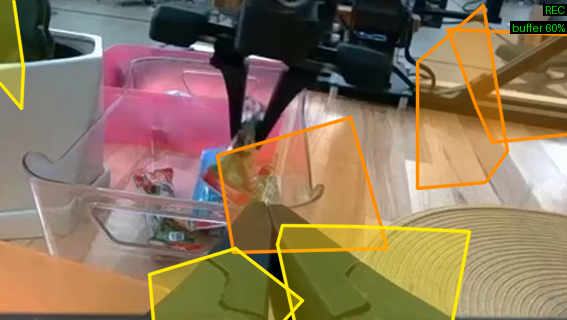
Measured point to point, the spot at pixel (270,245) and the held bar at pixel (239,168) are 0.27 m apart.
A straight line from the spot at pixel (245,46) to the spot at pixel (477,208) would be 0.31 m long.
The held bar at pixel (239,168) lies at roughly 0.35 m from the camera.
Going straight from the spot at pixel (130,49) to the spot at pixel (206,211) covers 0.42 m.
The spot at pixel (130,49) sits 0.62 m from the camera.
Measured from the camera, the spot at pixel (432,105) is 0.75 m away.
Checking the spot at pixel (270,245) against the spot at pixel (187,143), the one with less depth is the spot at pixel (270,245).
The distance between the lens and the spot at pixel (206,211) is 0.29 m.
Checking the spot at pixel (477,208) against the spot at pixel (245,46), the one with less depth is the spot at pixel (245,46).
